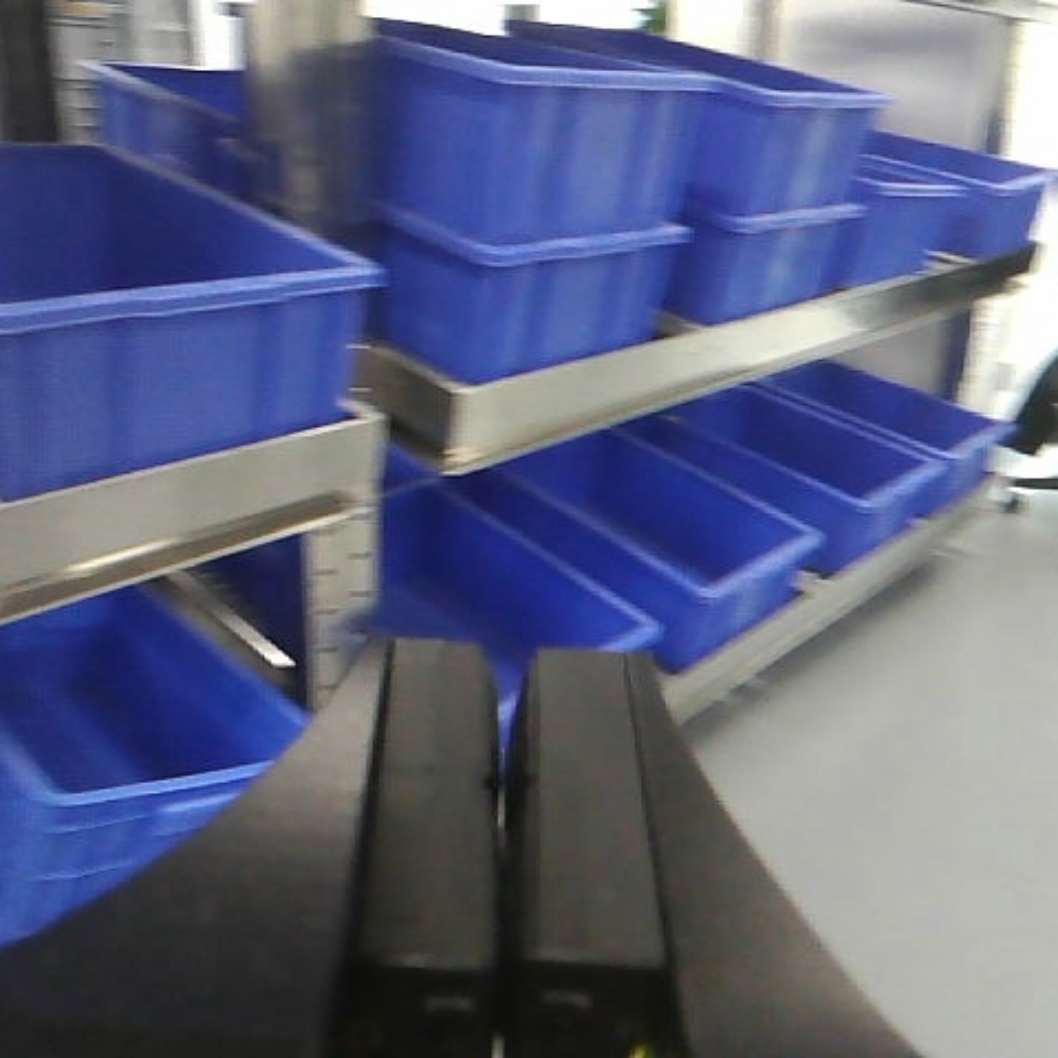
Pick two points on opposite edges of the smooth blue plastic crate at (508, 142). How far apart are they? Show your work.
True span ~ 31.3 cm
Edges: (377, 117), (684, 177)
Span in pixels = sqrt((684 - 377)**2 + (177 - 117)**2) = 313 px
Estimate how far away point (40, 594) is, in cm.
82.0
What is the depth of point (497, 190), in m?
0.962
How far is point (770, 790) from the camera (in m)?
2.015
